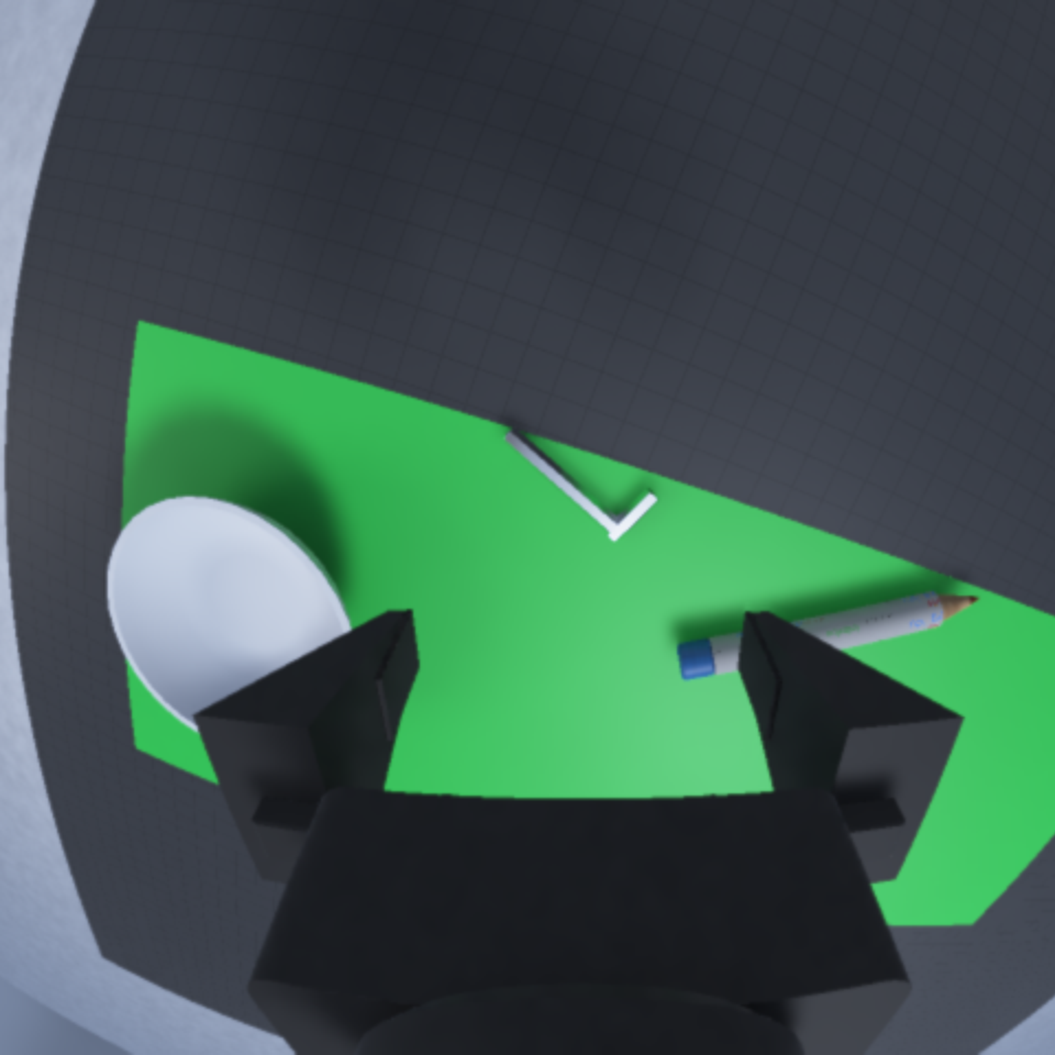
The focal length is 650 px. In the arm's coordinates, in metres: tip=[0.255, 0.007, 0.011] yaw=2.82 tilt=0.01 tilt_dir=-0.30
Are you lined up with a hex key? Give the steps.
Hex key: pixel (576, 491)
Going straight down, the gripper lands at: (582, 508)
Offset right in the picture ≈ -0.002 m
Offset up in the picture ≈ 0.007 m
Picture right, in the arm's axes = (cos(yaw), sin(yaw)) = (cos(2.82), sin(2.82)) = (-0.949, 0.316)
Picture up, in the arm's axes = (-sin(yaw), cos(yaw)) = (-0.316, -0.949)
Move = offset right · picture right + offset up · picture up = -0.002 · (-0.949, 0.316) + 0.007 · (-0.316, -0.949) = (0.000, -0.007) m
Goal = tip + move = (0.255, 0.007) + (0.000, -0.007) = (0.255, 0.000) m
Distance to move = √(0.000² + (-0.007)²) = 0.007 m
Lined up (within 0.02 m)? 0.007 < 0.02, so yes
